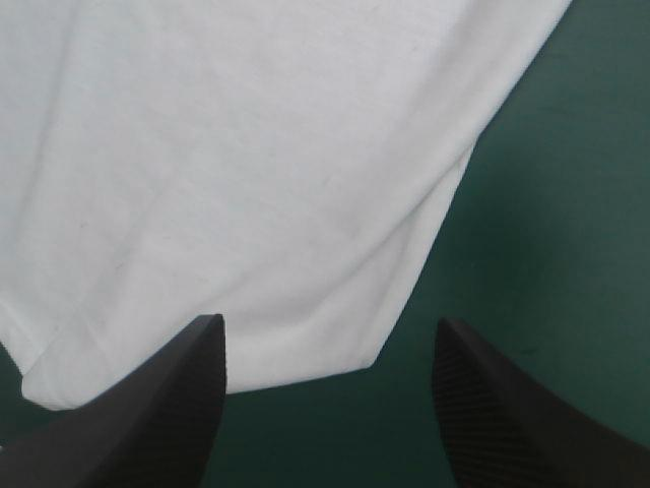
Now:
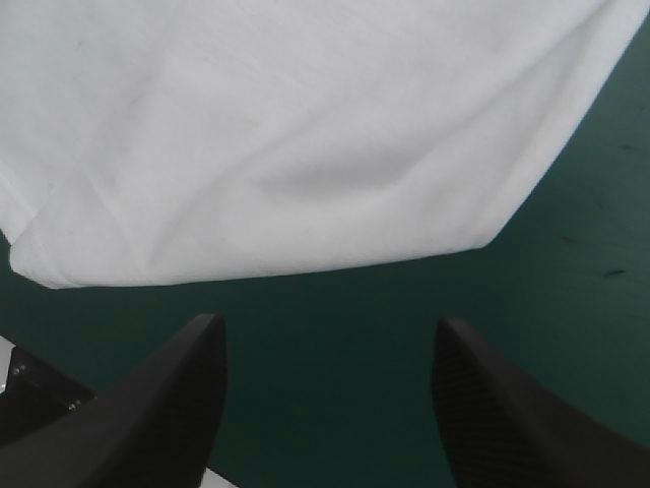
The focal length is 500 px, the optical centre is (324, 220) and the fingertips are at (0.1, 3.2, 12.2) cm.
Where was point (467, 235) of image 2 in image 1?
[354, 359]
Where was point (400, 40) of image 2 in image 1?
[296, 224]
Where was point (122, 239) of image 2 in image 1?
[108, 370]
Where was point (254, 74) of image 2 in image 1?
[203, 247]
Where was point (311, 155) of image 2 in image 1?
[243, 302]
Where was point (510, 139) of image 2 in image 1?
[373, 291]
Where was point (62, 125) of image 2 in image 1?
[66, 283]
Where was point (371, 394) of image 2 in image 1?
out of view
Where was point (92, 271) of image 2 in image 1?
[84, 396]
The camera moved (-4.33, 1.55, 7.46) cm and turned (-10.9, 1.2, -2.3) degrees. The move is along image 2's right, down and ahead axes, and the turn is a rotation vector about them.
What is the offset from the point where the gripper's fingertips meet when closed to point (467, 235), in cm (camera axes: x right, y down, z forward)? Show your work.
Match in image 1: (354, 359)
Lens distortion: small
Corrected for the turn = (354, 359) rotated by (10.9, -1.2, 2.3) degrees = (339, 261)
Parallax in x = 339 - 467 = -128 px
Pixels from centre = 339 - 324 = 15 px
Depth = (focal length * move right - pixels from centre * move ahead) / parallax = (500 * (-4.33) - 15 * 7.46) / (-128) = (-2165 - 111.9) / (-128) = -2276.9 / (-128) = 17.8 cm
Right of the camera = (x - centre x) * depth / focal length = (467 - 324) * 17.8 / 500 = 5.1 cm
Down from the camera = (y - centre y) * depth / focal length = (235 - 220) * 17.8 / 500 = 0.5 cm
Offset = (right, down, depth) - fingertips = (5.1, 0.5, 17.8) - (0.1, 3.2, 12.2) = (5.0, -2.7, 5.6) cm
Between the fingers? no
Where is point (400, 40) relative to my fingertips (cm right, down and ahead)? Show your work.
Match in image 1: (296, 224)
Lens distortion: small
Corrected for the turn = (296, 224) rotated by (10.9, -1.2, 2.3) degrees = (287, 126)
Parallax in x = 287 - 400 = -113 px
Pixels from centre = 287 - 324 = -37 px
Depth = (focal length * move right - pixels from centre * move ahead) / parallax = (500 * (-4.33) - (-37) * 7.46) / (-113) = (-2165 - (-276.02)) / (-113) = -1888.98 / (-113) = 16.7 cm
Right of the camera = (x - centre x) * depth / focal length = (400 - 324) * 16.7 / 500 = 2.5 cm
Down from the camera = (y - centre y) * depth / focal length = (40 - 220) * 16.7 / 500 = -6.0 cm
Offset = (right, down, depth) - fingertips = (2.5, -6.0, 16.7) - (0.1, 3.2, 12.2) = (2.4, -9.2, 4.5) cm
Between the fingers? no
